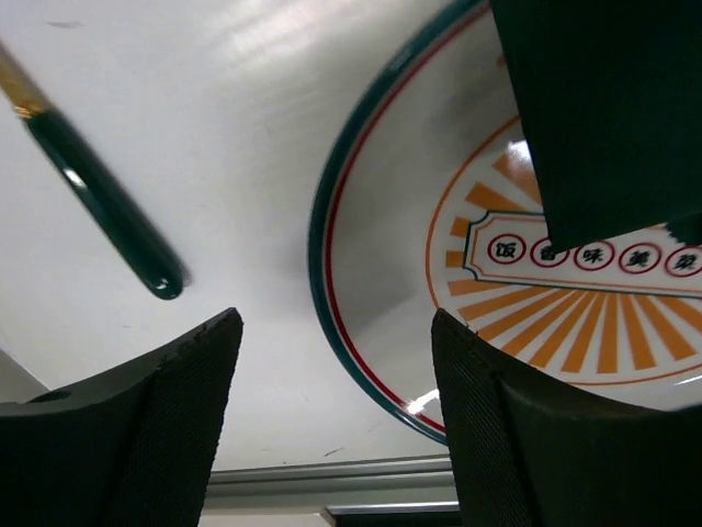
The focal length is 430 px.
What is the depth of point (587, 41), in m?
0.105
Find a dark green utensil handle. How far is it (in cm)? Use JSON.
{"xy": [104, 209], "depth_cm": 16.4}
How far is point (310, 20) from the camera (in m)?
0.118
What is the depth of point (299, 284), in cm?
17.7
